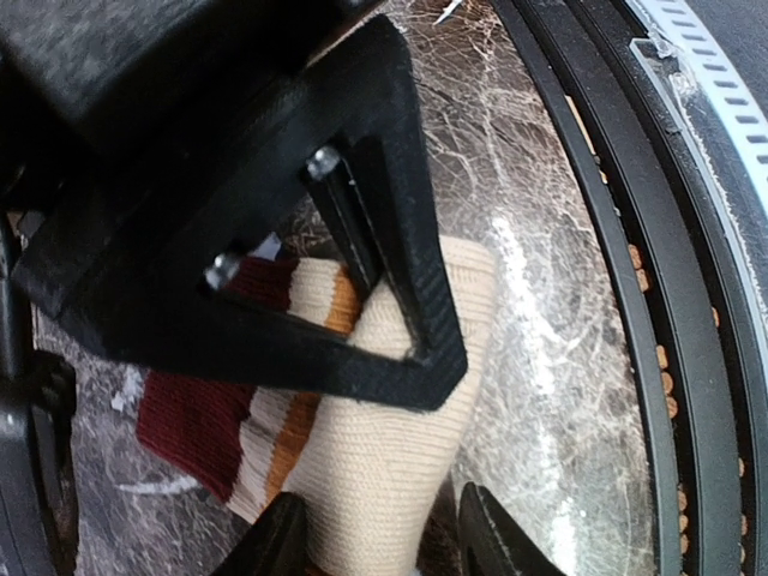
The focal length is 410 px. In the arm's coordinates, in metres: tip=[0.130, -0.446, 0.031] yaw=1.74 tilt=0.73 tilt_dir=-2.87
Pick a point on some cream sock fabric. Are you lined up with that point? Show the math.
Cream sock fabric: at (369, 473)
Spot straight below the gripper: (382, 504)
Offset right in the picture ≈ -0.002 m
Offset up in the picture ≈ 0.010 m
Picture right, in the arm's axes = (cos(yaw), sin(yaw)) = (cos(1.74), sin(1.74)) = (-0.168, 0.986)
Picture up, in the arm's axes = (-sin(yaw), cos(yaw)) = (-0.986, -0.168)
Move = offset right · picture right + offset up · picture up = -0.002 · (-0.168, 0.986) + 0.010 · (-0.986, -0.168) = (-0.010, -0.004) m
New position = tip + move = (0.130, -0.446) + (-0.010, -0.004) = (0.120, -0.450) m
Length of the move = √((-0.010)² + (-0.004)²) = 0.011 m
Lined up (within 0.02 m)? 0.011 < 0.02, so yes
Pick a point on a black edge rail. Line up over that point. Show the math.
Black edge rail: at (641, 339)
Spot straight below the gripper: (382, 504)
Offset right in the picture ≈ 0.083 m
Offset up in the picture ≈ 0.041 m
Picture right, in the arm's axes = (cos(yaw), sin(yaw)) = (cos(1.74), sin(1.74)) = (-0.168, 0.986)
Picture up, in the arm's axes = (-sin(yaw), cos(yaw)) = (-0.986, -0.168)
Move = offset right · picture right + offset up · picture up = 0.083 · (-0.168, 0.986) + 0.041 · (-0.986, -0.168) = (-0.054, 0.075) m
New position = tip + move = (0.130, -0.446) + (-0.054, 0.075) = (0.076, -0.371) m
Length of the move = √((-0.054)² + 0.075²) = 0.092 m
Already lined up (within 0.02 m)? 0.092 ≥ 0.02, so no
